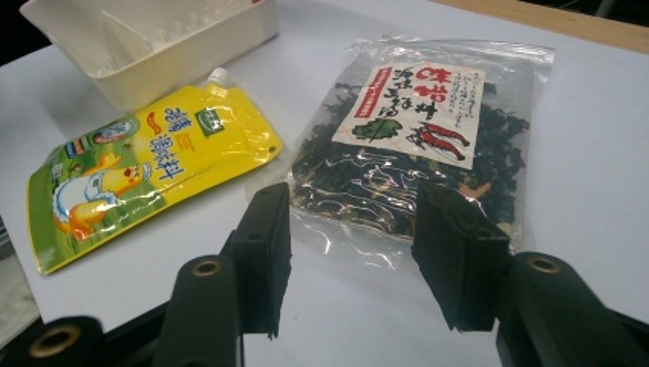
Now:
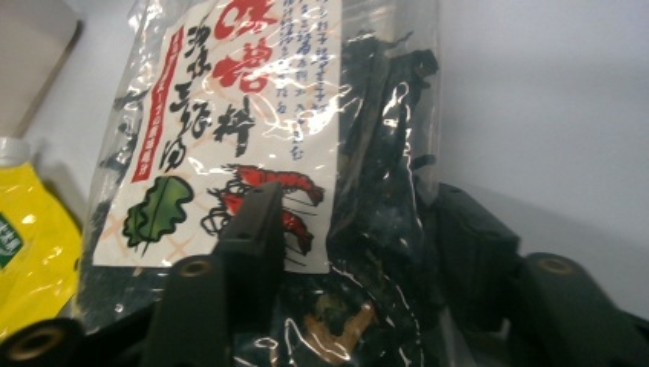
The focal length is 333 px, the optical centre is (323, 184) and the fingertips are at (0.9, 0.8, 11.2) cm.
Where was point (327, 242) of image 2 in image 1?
[471, 159]
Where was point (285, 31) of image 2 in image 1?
[455, 87]
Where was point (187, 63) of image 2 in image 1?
[394, 82]
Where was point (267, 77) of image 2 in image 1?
[444, 98]
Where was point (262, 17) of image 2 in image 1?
[444, 78]
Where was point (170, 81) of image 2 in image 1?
[383, 86]
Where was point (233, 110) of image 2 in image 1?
[425, 104]
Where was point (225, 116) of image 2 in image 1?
[421, 105]
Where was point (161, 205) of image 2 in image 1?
[382, 127]
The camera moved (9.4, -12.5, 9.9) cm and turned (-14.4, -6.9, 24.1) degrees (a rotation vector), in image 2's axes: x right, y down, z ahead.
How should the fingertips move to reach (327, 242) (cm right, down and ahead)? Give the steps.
Same point in image 1: (471, 159)
Lens distortion: small
Corrected for the turn = (471, 159) rotated by (14.4, 6.9, -24.1) degrees = (489, -9)
Parallax in y = -9 - 242 = -251 px
Pixels from centre = -9 - 184 = -193 px
Depth = (focal length × move down - pixels from centre × move ahead) / parallax = (333 × (-12.5) - (-193) × 9.9) / (-251) = (-4162.5 - (-1910.7)) / (-251) = -2251.8 / (-251) = 9.0 cm
Right of the camera = (x - centre x) × depth / focal length = (327 - 323) × 9.0 / 333 = 0.1 cm
Down from the camera = (y - centre y) × depth / focal length = (242 - 184) × 9.0 / 333 = 1.6 cm
Offset = (right, down, depth) - fingertips = (0.1, 1.6, 9.0) - (0.9, 0.8, 11.2) = (-0.8, 0.8, -2.2) cm
Would the fingertips close on that exact spot? yes
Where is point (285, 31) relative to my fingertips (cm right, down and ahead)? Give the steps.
Same point in image 1: (455, 87)
Lens distortion: small
Corrected for the turn = (455, 87) rotated by (14.4, 6.9, -24.1) degrees = (443, -87)
Parallax in x = 443 - 285 = 158 px
Pixels from centre = 443 - 323 = 120 px
Depth = (focal length × move right - pixels from centre × move ahead) / parallax = (333 × 9.4 - 120 × 9.9) / 158 = (3130.2 - 1188) / 158 = 1942.2 / 158 = 12.3 cm
Right of the camera = (x - centre x) × depth / focal length = (285 - 323) × 12.3 / 333 = -1.4 cm
Down from the camera = (y - centre y) × depth / focal length = (31 - 184) × 12.3 / 333 = -5.7 cm
Offset = (right, down, depth) - fingertips = (-1.4, -5.7, 12.3) - (0.9, 0.8, 11.2) = (-2.3, -6.5, 1.1) cm
Would the fingertips close on that exact spot? no
